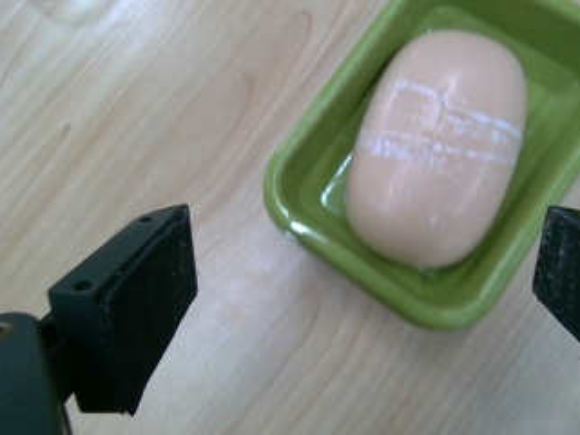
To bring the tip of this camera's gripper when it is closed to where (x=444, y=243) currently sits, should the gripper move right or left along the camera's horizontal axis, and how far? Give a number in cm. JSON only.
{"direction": "right", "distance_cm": 3.5}

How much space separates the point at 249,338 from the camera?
0.17m

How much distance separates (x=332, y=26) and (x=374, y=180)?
95 mm

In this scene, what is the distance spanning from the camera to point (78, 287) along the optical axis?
0.222ft

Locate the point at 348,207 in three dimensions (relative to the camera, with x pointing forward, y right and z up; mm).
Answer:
(149, 23, 4)

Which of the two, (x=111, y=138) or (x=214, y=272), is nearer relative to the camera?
(x=214, y=272)

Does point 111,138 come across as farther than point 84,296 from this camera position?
Yes

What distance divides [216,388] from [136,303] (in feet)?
0.37

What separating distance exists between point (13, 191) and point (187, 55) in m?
0.11

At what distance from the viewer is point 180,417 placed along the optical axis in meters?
0.17

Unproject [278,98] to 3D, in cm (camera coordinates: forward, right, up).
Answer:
(18.9, -0.5, 5.7)

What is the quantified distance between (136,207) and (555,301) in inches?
6.79

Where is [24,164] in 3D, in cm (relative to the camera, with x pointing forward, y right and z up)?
(20.9, -13.2, 2.7)

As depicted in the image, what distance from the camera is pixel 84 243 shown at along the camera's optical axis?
0.639 ft

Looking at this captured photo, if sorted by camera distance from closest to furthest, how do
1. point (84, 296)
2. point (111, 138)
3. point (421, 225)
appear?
point (84, 296) → point (421, 225) → point (111, 138)

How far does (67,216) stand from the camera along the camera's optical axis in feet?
0.65

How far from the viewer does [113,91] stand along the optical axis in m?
0.21

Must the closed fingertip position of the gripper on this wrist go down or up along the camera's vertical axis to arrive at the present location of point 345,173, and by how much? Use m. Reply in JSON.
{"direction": "up", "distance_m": 0.027}

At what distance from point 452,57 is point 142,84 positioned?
0.15m

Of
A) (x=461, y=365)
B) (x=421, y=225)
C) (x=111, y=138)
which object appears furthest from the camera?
(x=111, y=138)

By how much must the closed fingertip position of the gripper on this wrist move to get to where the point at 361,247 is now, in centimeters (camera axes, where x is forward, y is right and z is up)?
(3.8, 0.8, -0.4)

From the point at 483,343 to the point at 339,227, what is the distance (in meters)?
0.07

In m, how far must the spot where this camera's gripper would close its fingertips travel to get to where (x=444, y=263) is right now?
0.05

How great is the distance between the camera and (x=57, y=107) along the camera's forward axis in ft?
0.69

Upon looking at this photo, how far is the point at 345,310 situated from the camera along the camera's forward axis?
0.17 m

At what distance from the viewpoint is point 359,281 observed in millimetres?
139

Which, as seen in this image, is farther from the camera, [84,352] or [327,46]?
[327,46]
